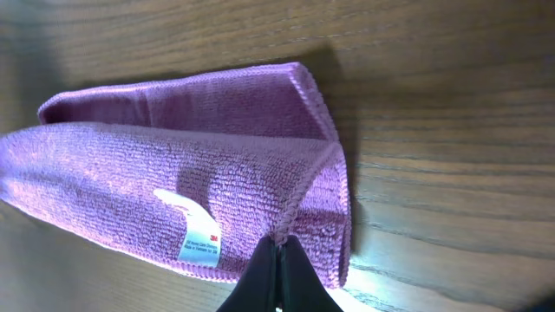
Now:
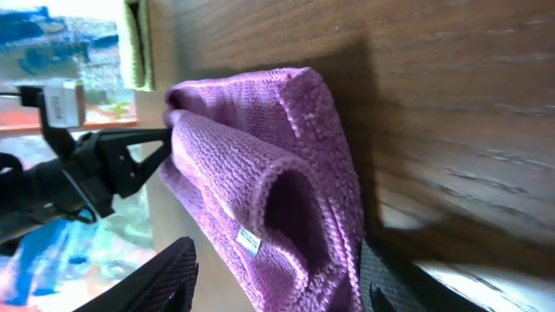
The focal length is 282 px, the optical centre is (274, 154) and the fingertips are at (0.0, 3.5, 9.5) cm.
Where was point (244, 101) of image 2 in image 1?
[211, 96]
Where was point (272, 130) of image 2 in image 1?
[247, 115]
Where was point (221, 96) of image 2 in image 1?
[171, 96]
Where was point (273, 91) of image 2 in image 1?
[250, 83]
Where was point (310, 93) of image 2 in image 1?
[307, 78]
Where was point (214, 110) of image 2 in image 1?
[161, 112]
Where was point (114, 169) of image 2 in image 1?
out of view
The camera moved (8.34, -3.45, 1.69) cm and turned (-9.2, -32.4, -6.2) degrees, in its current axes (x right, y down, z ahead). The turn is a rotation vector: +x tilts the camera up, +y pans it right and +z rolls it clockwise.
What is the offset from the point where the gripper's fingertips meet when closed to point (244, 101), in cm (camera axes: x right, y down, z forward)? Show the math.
Match in image 1: (211, 96)
Lens distortion: small
Without the rotation = (211, 96) rotated by (9.2, 32.4, 6.2) degrees = (387, 44)
Parallax in x = 387 - 244 = 143 px
Pixels from centre = 387 - 274 = 113 px
Depth = (focal length · move right - pixels from centre · move ahead) / parallax = (282 · 8.34 - 113 · 1.69) / 143 = (2351.88 - 190.97) / 143 = 2160.91 / 143 = 15.1 cm
Right of the camera = (x - centre x) · depth / focal length = (244 - 274) · 15.1 / 282 = -1.6 cm
Down from the camera = (y - centre y) · depth / focal length = (101 - 154) · 15.1 / 282 = -2.8 cm
From the fingertips = (right, down, depth) - fingertips = (-1.6, -2.8, 15.1) - (0.0, 3.5, 9.5) = (-1.6, -6.3, 5.6) cm
Between the fingers? no
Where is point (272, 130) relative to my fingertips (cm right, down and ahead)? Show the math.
Match in image 1: (247, 115)
Lens distortion: small
Without the rotation = (247, 115) rotated by (9.2, 32.4, 6.2) degrees = (428, 65)
Parallax in x = 428 - 272 = 156 px
Pixels from centre = 428 - 274 = 154 px
Depth = (focal length · move right - pixels from centre · move ahead) / parallax = (282 · 8.34 - 154 · 1.69) / 156 = (2351.88 - 260.26) / 156 = 2091.62 / 156 = 13.4 cm
Right of the camera = (x - centre x) · depth / focal length = (272 - 274) · 13.4 / 282 = -0.1 cm
Down from the camera = (y - centre y) · depth / focal length = (130 - 154) · 13.4 / 282 = -1.1 cm
From the fingertips = (right, down, depth) - fingertips = (-0.1, -1.1, 13.4) - (0.0, 3.5, 9.5) = (-0.1, -4.6, 3.9) cm
Between the fingers? no
